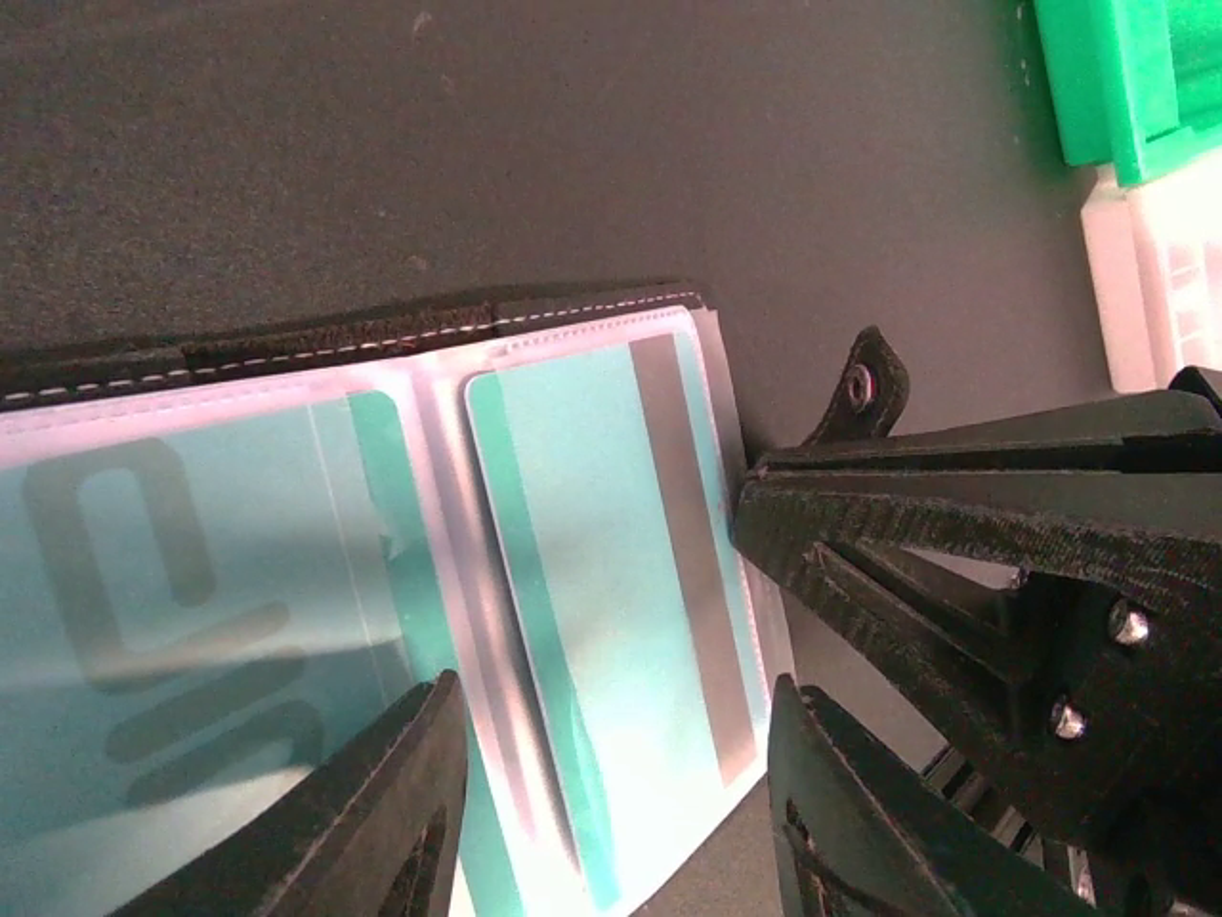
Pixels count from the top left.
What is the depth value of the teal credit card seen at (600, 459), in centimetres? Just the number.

12.0

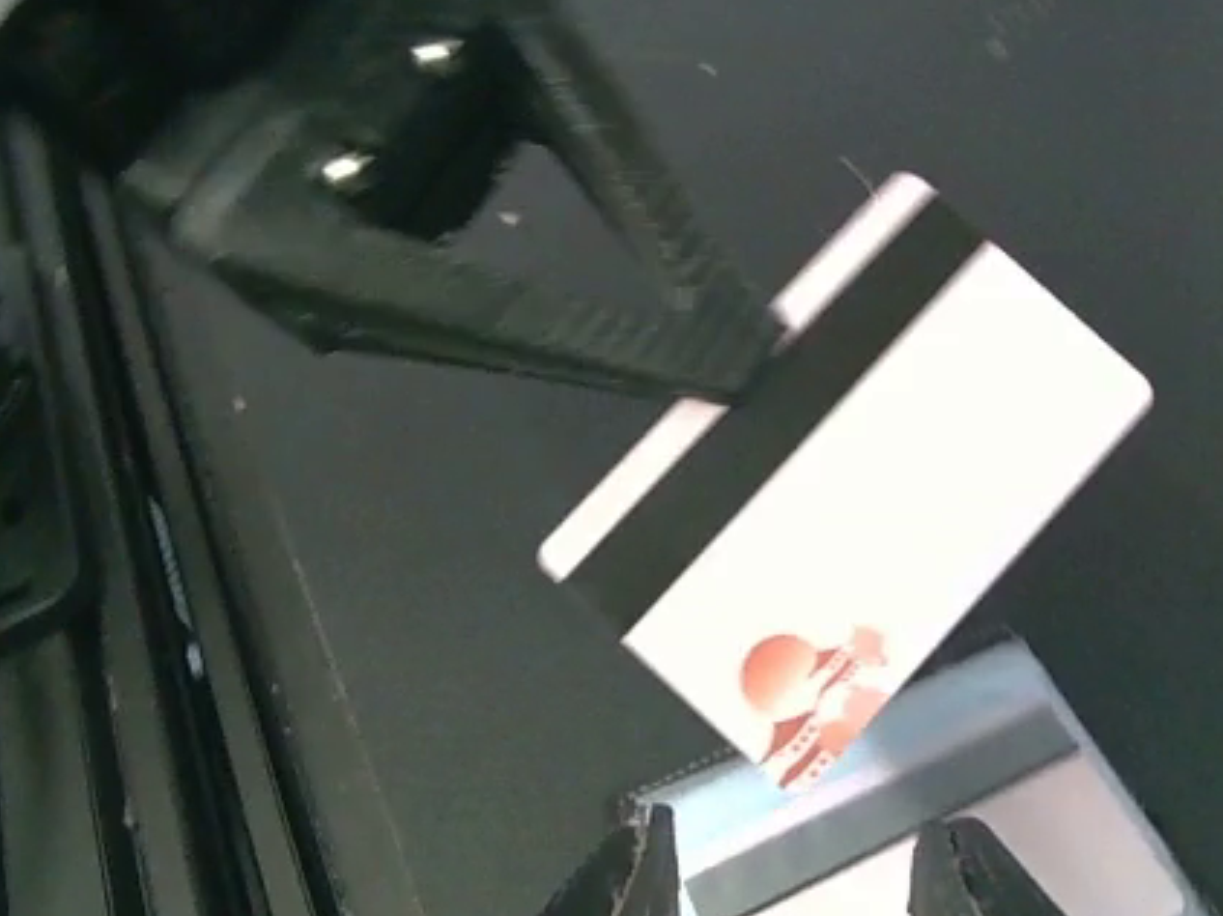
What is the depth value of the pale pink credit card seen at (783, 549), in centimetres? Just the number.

17.2

